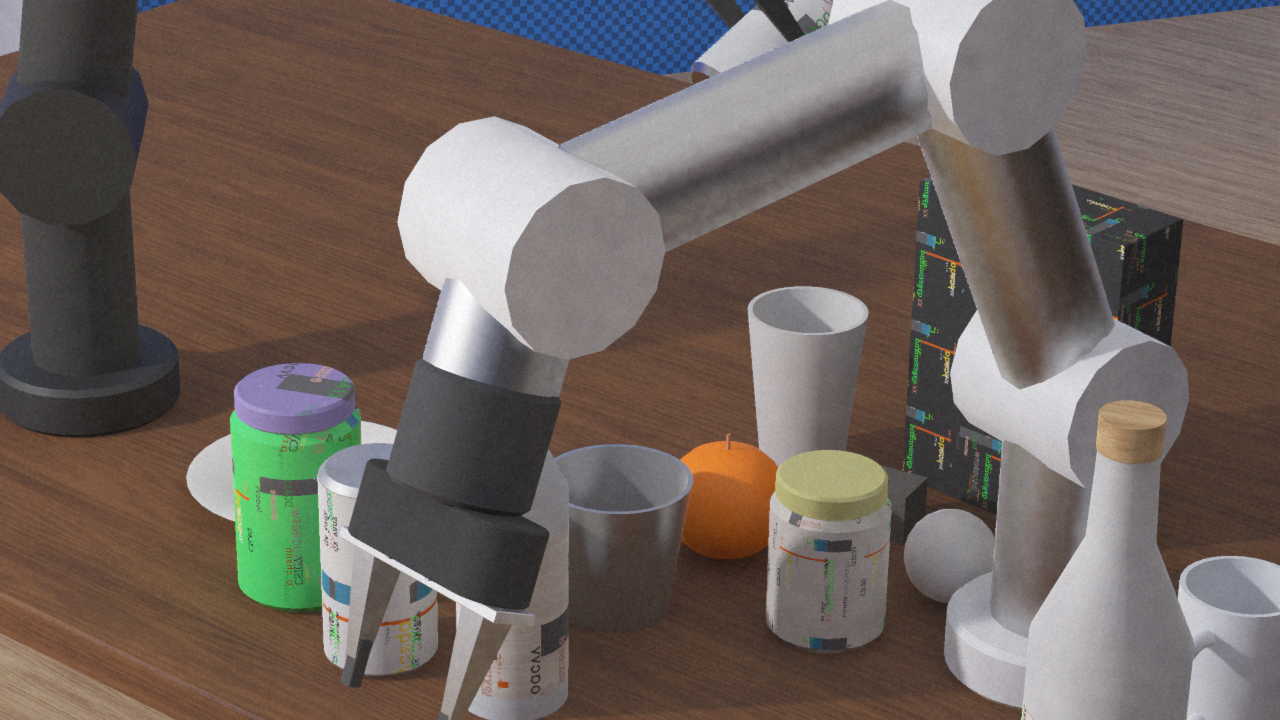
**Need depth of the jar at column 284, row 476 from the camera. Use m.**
1.67 meters

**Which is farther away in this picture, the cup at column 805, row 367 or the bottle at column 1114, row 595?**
the cup

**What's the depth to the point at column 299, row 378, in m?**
1.70 meters

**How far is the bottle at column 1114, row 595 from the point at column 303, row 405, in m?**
0.56 meters

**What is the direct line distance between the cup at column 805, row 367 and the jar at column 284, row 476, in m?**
0.36 meters

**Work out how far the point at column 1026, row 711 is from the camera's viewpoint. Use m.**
1.34 meters

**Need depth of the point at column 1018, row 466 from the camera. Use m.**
1.59 meters

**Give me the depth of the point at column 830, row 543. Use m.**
1.64 meters

